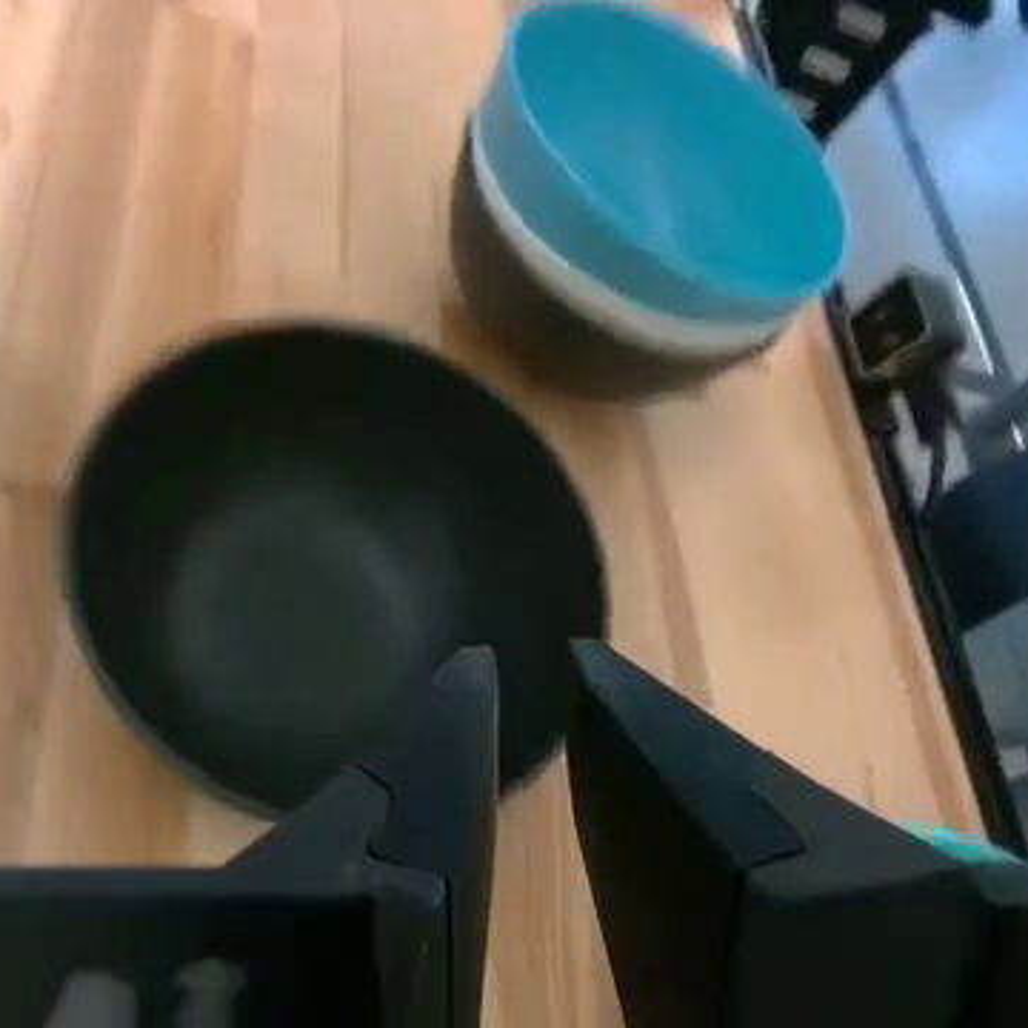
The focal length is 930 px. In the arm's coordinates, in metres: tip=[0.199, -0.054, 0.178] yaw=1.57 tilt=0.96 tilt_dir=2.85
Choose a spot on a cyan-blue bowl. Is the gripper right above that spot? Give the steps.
Cyan-blue bowl: pixel (655, 158)
Where the gripper would land: (223, 923)
Error right in the picture ≈ 0.134 m
Error up in the picture ≈ 0.300 m
Picture right, in the arm's axes = (cos(yaw), sin(yaw)) = (cos(1.57), sin(1.57)) = (0.001, 1.000)
Picture up, in the arm's axes = (-sin(yaw), cos(yaw)) = (-1.000, 0.001)
Move = error right × picture right + error up × picture up = 0.134 × (0.001, 1.000) + 0.300 × (-1.000, 0.001) = (-0.300, 0.134) m
New position = tip + move = (0.199, -0.054) + (-0.300, 0.134) = (-0.101, 0.080) m
Distance to move = √((-0.300)² + 0.134²) = 0.329 m
Lined up (within 0.02 m)? 0.329 ≥ 0.02, so no
